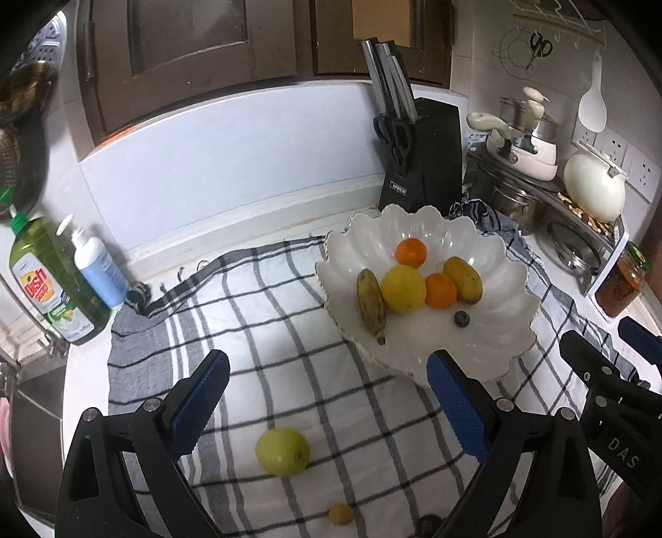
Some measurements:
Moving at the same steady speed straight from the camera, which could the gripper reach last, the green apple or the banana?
the banana
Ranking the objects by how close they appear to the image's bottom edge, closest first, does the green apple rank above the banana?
yes
